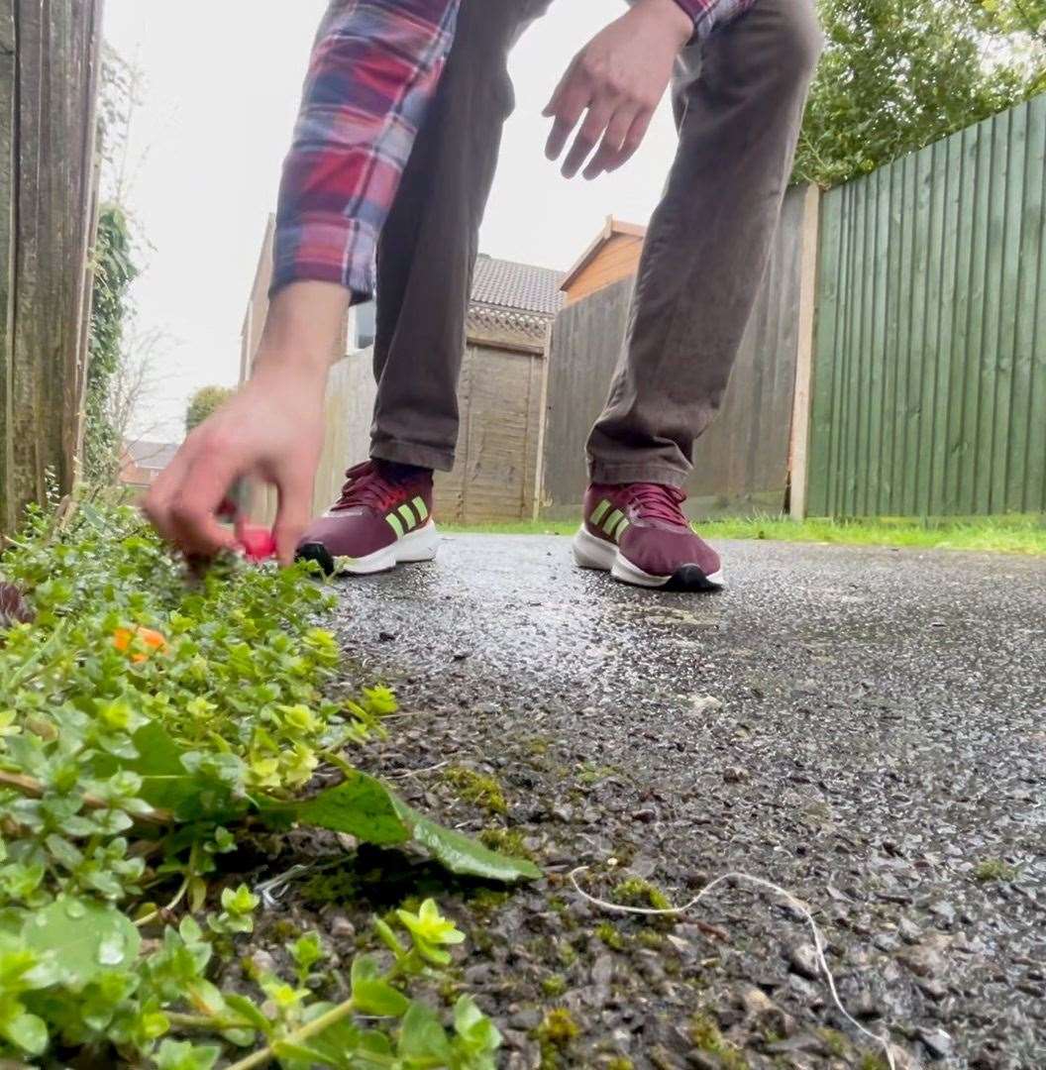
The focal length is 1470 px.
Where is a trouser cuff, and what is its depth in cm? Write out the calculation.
Position in the image: (636, 473)
Edge pixels: (589, 470), (686, 477)
Span in pixels = √((686 − 589)² + (477 − 470)²) = 97 px
Real span ≈ 13.2 cm
Distance from the camera = focal length × real span / span in pixels = 1470 × 13.2 / 97 = 200.0 cm
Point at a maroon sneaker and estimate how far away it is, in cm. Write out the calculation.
Position in the image: (645, 538)
Edge pixels: (585, 508), (722, 578)
Span in pixels = √((722 − 585)² + (578 − 508)²) = 154 px
Real span ≈ 20.2 cm
Distance from the camera = focal length × real span / span in pixels = 1470 × 20.2 / 154 = 192.8 cm
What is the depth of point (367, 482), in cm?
196.7
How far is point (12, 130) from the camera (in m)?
1.672
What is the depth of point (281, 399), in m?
1.426
